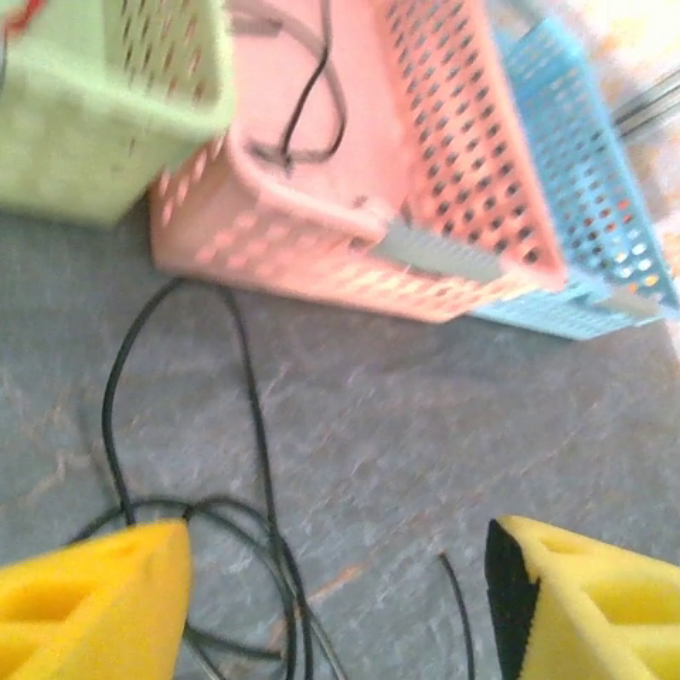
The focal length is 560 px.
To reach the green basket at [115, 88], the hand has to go left.
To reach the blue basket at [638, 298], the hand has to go right.
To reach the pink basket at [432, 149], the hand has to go right.
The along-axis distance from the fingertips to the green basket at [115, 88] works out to 92 mm.
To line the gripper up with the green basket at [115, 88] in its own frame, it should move 60 mm left and 68 mm up.
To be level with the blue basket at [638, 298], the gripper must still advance 282 mm.
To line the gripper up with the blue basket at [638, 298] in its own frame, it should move 202 mm right and 64 mm down.
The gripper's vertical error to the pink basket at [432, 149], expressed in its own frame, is 24 mm up.
